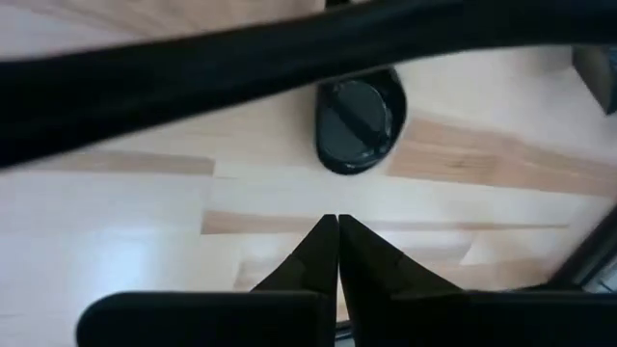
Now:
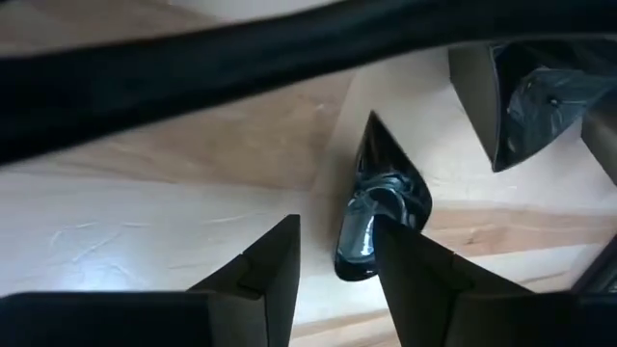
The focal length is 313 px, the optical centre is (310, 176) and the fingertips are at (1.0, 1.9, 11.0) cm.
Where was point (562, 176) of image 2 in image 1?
[552, 107]
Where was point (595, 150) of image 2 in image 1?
[590, 82]
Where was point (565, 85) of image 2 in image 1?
out of view
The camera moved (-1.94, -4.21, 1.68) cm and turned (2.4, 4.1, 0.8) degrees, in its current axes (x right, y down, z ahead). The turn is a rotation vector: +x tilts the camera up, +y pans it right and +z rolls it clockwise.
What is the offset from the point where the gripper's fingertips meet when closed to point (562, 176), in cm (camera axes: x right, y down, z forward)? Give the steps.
In image 1: (552, 107)
Lens distortion: small
Without the rotation = (552, 107) rotated by (-2.4, -4.1, -0.8) degrees = (515, 121)
Shift in y = 121 - 176 = -55 px
Pixels from centre = 121 - 176 = -55 px
Depth = (focal length * move down - pixels from centre * move ahead) / shift = (313 * (-4.21) - (-55) * 1.68) / (-55) = (-1317.73 - (-92.4)) / (-55) = -1225.33 / (-55) = 22.3 cm
Right of the camera ≈ 18.2 cm
Down from the camera ≈ 0.0 cm
Offset = (right, down, depth) - fingertips = (18.2, 0.0, 22.3) - (1.0, 1.9, 11.0) = (17.2, -1.9, 11.3) cm
Between the fingers? no
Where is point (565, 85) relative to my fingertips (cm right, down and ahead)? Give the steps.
In image 1: out of view, so can't triangulate
Estimated depth ≈ 9.8 cm
Right of the camera = (x - centre x) * depth / focal length = (565 - 310) * 9.8 / 313 = 8.0 cm
Down from the camera = (y - centre y) * depth / focal length = (85 - 176) * 9.8 / 313 = -2.8 cm
Offset = (right, down, depth) - fingertips = (8.0, -2.8, 9.8) - (1.0, 1.9, 11.0) = (7.0, -4.7, -1.2) cm
Between the fingers? no
